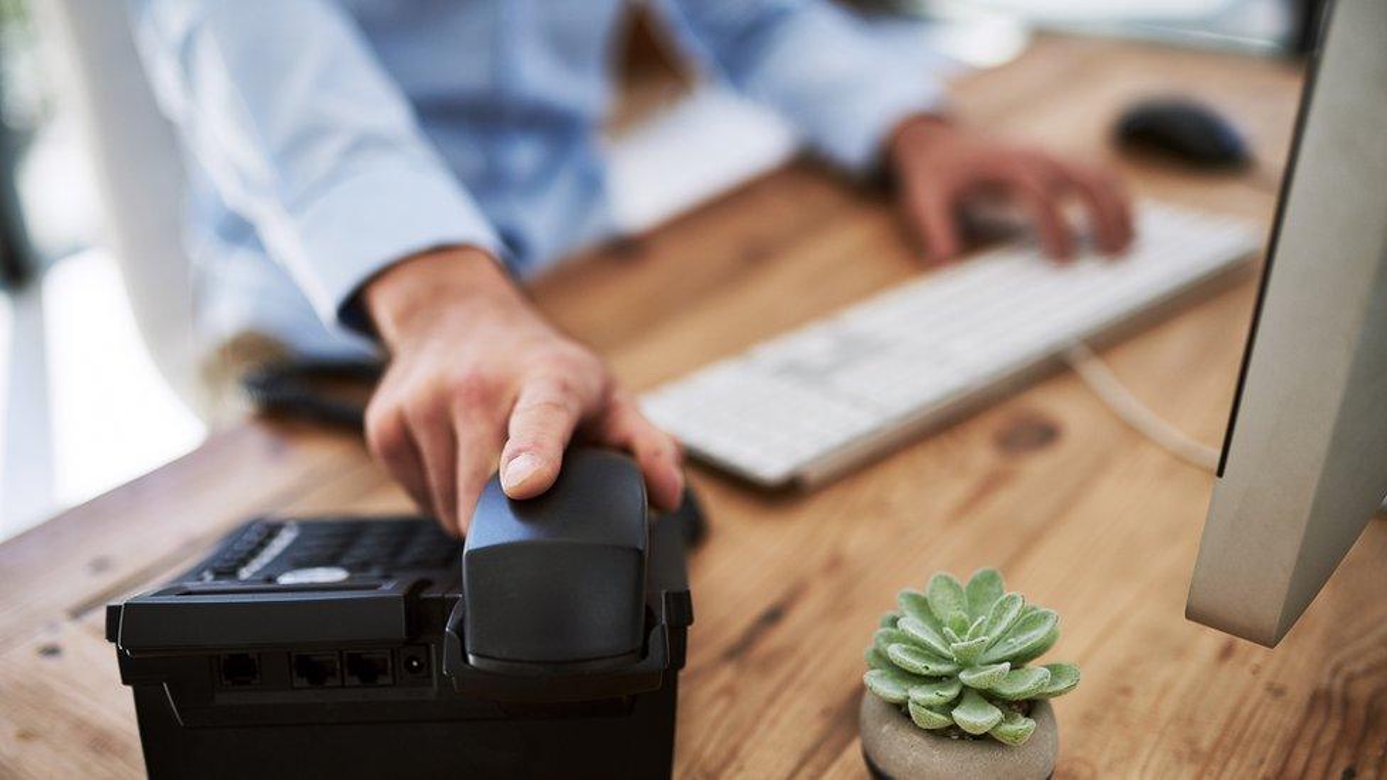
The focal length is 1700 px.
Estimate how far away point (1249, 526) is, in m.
0.594
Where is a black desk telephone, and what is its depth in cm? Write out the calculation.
Pixel: (422, 641)
Edges: (124, 679), (691, 607)
Span in pixels = √((691 − 124)² + (679 − 607)²) = 572 px
Actual span ≈ 20.9 cm
Depth = focal length × actual span ÷ span in pixels = 1700 × 20.9 ÷ 572 = 62.1 cm
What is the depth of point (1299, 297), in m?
0.565
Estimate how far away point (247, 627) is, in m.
0.613
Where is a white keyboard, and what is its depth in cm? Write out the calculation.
Pixel: (927, 348)
Edges: (684, 442), (1251, 229)
Span in pixels = √((1251 − 684)² + (442 − 229)²) = 606 px
Actual span ≈ 32.4 cm
Depth = focal length × actual span ÷ span in pixels = 1700 × 32.4 ÷ 606 = 90.9 cm
